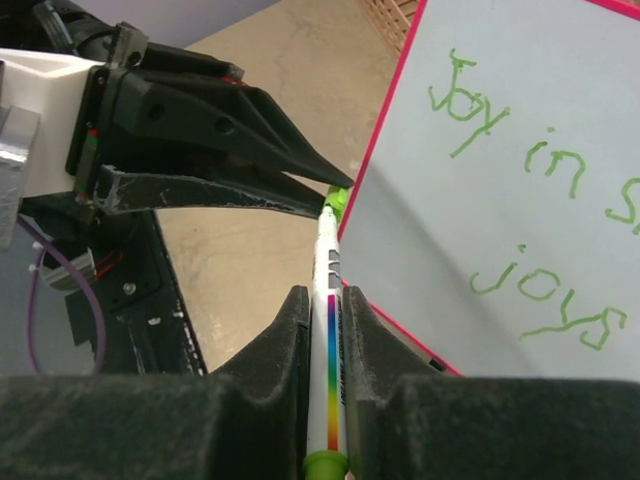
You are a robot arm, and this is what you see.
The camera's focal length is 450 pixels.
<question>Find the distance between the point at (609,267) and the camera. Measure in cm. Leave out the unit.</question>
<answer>28.2</answer>
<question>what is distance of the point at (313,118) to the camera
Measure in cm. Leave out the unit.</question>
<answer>57.8</answer>
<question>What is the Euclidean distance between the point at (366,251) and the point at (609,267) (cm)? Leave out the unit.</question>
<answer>19.7</answer>
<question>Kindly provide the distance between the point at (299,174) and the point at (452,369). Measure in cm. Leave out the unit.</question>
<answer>25.6</answer>
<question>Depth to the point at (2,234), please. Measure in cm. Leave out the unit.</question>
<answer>15.3</answer>
